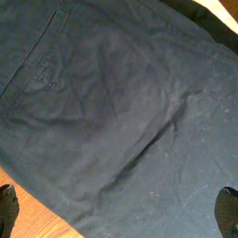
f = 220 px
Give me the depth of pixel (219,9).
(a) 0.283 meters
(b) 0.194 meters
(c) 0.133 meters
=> (a) 0.283 meters
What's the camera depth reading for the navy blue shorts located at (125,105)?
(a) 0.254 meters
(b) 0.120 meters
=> (a) 0.254 meters
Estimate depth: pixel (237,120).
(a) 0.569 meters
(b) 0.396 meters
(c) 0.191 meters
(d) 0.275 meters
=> (d) 0.275 meters
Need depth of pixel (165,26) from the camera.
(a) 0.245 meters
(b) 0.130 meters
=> (a) 0.245 meters
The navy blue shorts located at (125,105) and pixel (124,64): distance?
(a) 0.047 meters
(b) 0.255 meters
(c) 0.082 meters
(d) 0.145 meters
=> (a) 0.047 meters
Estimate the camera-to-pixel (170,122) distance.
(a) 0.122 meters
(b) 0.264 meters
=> (b) 0.264 meters
